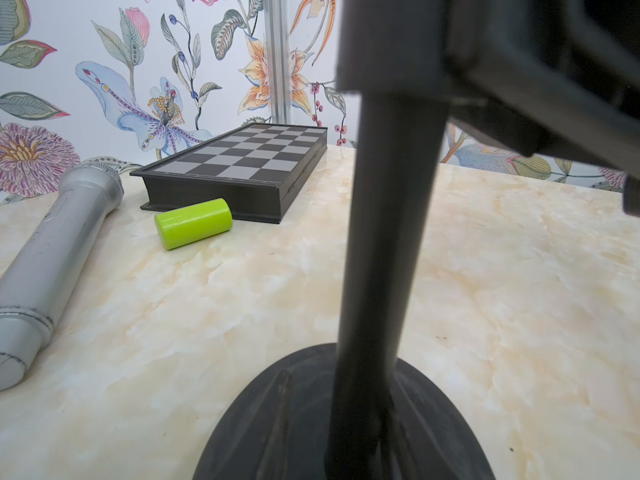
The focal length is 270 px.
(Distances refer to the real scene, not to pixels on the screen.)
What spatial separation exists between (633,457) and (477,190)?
12.31 inches

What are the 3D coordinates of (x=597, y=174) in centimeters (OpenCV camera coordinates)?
(47.4, -10.5, 42.8)

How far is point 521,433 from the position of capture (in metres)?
0.121

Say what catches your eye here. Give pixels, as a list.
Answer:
- pole (388, 249)

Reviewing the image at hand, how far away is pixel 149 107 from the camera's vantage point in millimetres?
452

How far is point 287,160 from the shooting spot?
34.3 centimetres

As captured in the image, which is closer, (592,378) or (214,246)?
(592,378)

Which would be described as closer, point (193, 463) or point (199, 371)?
point (193, 463)

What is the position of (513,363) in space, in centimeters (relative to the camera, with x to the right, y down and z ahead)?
(11.2, 6.6, 15.0)

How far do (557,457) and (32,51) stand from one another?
0.570 m

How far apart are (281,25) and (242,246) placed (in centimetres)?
58.1

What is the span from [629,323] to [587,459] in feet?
0.387

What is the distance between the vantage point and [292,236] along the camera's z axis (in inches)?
10.37

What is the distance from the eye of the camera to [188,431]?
0.413 ft

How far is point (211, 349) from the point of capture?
0.161 m

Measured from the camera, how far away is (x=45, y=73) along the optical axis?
1.125 feet

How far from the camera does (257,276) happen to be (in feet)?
0.705
